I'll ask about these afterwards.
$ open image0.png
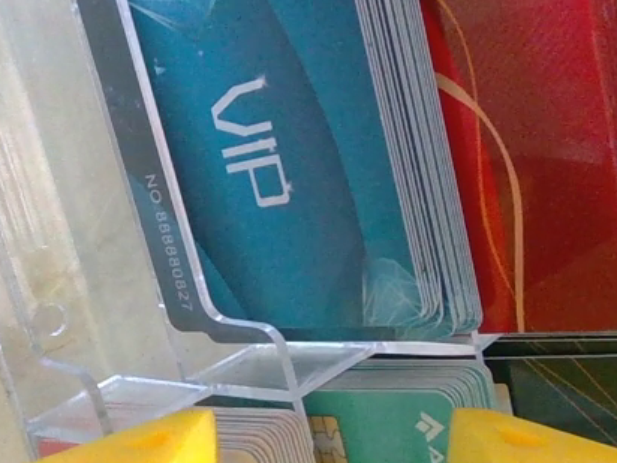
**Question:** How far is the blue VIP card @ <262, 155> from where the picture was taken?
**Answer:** 3.8 in

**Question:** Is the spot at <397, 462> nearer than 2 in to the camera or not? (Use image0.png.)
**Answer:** no

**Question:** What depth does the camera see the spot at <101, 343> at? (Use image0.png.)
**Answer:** 5.2 in

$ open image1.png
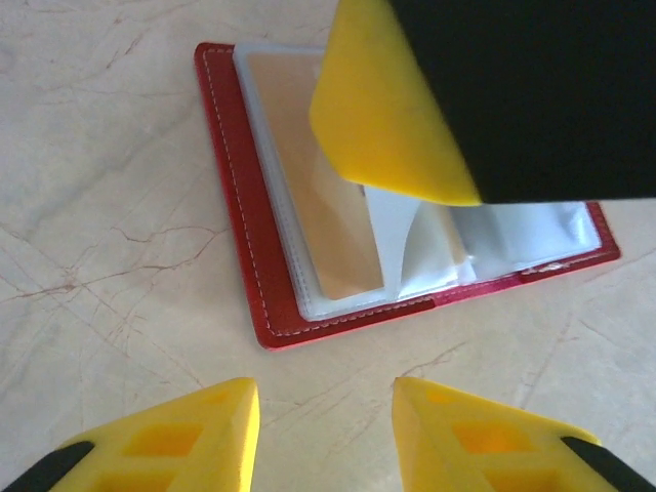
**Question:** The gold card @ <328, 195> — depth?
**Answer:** 5.0 in

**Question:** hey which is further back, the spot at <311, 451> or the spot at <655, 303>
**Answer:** the spot at <655, 303>

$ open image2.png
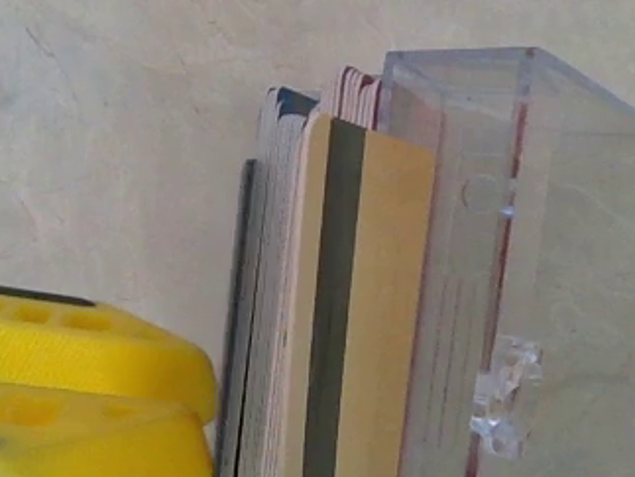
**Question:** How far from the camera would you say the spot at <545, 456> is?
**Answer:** 7.9 in

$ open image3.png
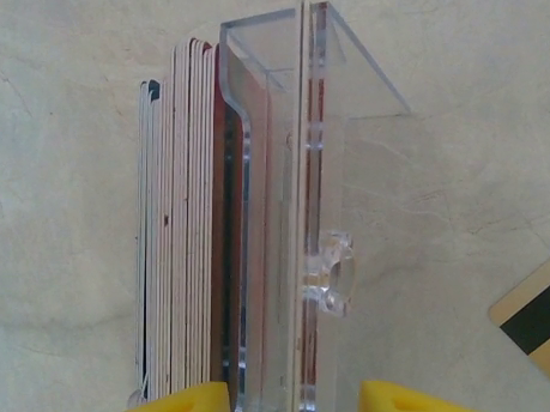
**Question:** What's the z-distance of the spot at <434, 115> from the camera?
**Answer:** 6.7 in

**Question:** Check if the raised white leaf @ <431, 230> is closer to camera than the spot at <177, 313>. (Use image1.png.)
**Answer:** no

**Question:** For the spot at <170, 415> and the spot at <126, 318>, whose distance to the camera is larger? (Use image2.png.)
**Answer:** the spot at <126, 318>

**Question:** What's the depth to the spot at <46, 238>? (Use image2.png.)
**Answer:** 12.2 in

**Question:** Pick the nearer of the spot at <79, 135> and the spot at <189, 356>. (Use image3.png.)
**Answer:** the spot at <189, 356>

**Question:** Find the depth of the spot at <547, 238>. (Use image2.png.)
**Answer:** 7.9 in

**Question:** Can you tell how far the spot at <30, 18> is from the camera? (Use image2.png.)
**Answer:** 12.4 in

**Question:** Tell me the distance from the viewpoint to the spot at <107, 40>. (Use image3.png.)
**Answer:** 9.3 in

